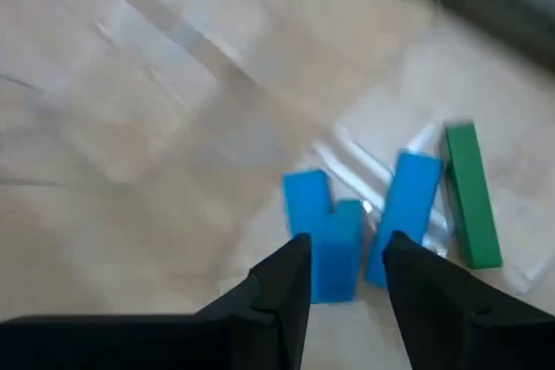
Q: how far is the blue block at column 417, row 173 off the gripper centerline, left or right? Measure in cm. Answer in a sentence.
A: That's 4.3 centimetres to the right.
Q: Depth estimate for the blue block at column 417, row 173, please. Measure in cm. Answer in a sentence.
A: I'd say 18.3 centimetres.
